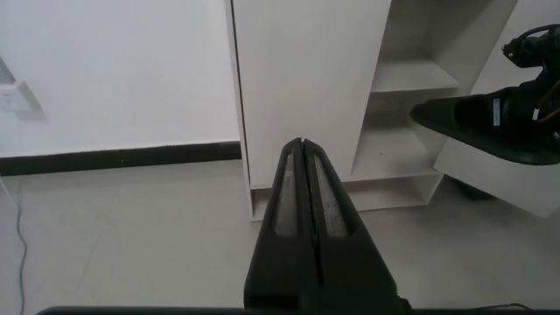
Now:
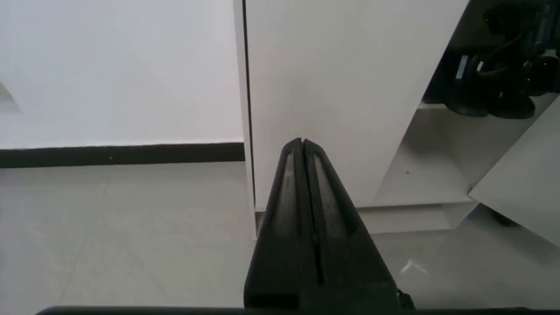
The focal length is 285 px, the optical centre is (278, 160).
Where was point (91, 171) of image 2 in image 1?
[105, 173]
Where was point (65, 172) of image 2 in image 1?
[81, 175]
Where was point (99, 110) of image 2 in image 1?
[114, 117]
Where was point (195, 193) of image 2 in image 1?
[198, 186]
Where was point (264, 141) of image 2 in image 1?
[256, 120]
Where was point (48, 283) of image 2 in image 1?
[72, 265]
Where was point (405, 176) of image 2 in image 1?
[377, 156]
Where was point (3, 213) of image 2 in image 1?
[29, 211]
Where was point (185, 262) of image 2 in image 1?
[193, 242]
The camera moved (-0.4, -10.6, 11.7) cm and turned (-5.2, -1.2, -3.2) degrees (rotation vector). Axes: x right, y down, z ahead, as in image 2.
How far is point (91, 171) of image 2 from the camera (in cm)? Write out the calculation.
Match in image 1: (105, 173)
Lens distortion: small
Corrected for the turn = (105, 173) rotated by (5.2, 1.2, 3.2) degrees = (113, 138)
Shift in y = 138 - 171 = -33 px
Pixels from centre = 138 - 160 = -22 px
Depth = (focal length * move down - pixels from centre * move ahead) / shift = (285 * (-10.6) - (-22) * 11.7) / (-33) = (-3021 - (-257.4)) / (-33) = -2763.6 / (-33) = 83.7 cm
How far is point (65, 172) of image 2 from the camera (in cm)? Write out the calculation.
Match in image 1: (81, 175)
Lens distortion: small
Corrected for the turn = (81, 175) rotated by (5.2, 1.2, 3.2) degrees = (90, 138)
Shift in y = 138 - 172 = -34 px
Pixels from centre = 138 - 160 = -22 px
Depth = (focal length * move down - pixels from centre * move ahead) / shift = (285 * (-10.6) - (-22) * 11.7) / (-34) = (-3021 - (-257.4)) / (-34) = -2763.6 / (-34) = 81.3 cm
